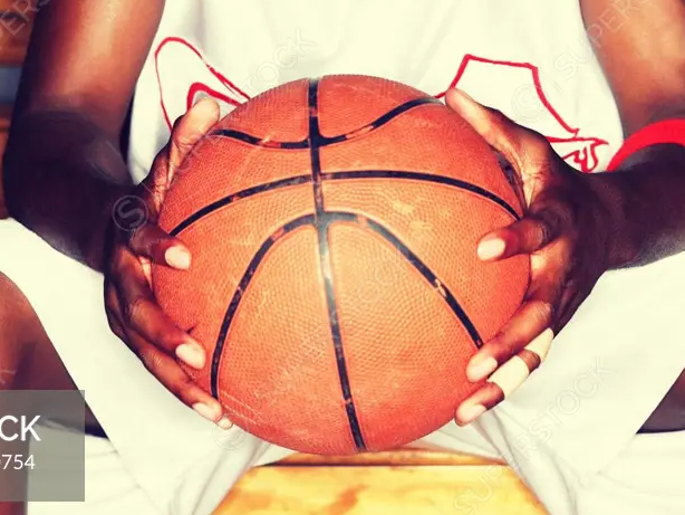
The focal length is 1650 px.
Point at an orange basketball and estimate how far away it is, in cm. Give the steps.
Pixel: (341, 261)
Edges: (327, 450), (351, 76)
Span in pixels = √((351 − 327)² + (450 − 76)²) = 375 px
Actual span ≈ 23.5 cm
Distance from the camera = focal length × actual span / span in pixels = 1650 × 23.5 / 375 = 103.4 cm
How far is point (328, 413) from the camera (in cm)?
103.7
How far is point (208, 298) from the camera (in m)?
1.038
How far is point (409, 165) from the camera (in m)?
1.043
